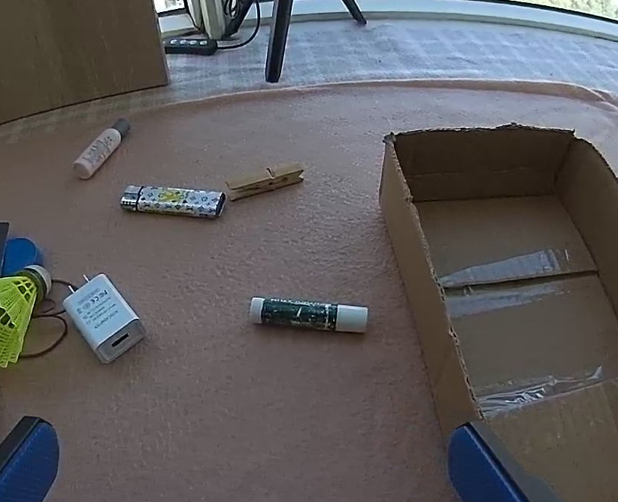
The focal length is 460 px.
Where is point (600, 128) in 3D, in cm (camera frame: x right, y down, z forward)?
(32.2, -13.8, 42.6)

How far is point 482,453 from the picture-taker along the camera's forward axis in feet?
0.284

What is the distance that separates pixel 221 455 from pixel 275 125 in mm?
280

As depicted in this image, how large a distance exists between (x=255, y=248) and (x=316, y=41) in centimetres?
108.4

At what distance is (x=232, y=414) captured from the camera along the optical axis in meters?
0.240

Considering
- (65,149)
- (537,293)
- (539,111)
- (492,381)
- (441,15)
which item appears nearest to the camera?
(492,381)

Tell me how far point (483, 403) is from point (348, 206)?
0.168 meters

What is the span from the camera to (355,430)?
0.775 ft

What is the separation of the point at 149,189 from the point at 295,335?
0.167 m

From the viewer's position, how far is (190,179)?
1.171 feet

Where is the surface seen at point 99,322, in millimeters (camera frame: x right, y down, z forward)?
(-124, 42, 253)

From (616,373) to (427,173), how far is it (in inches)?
7.52

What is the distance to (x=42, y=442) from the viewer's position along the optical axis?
82 millimetres

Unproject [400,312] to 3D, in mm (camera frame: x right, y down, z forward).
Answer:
(57, 37, 283)

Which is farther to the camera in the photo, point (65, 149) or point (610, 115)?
point (610, 115)

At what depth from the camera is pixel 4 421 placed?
0.230 metres

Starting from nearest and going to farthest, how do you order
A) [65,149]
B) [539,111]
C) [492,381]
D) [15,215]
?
[492,381] → [15,215] → [65,149] → [539,111]

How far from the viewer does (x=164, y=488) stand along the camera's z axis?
21.3cm

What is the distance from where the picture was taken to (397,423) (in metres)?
0.239

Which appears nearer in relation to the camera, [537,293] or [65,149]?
[537,293]

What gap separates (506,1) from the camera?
1.495 meters

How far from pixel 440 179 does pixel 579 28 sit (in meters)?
1.670

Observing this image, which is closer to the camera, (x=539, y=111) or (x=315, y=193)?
(x=315, y=193)
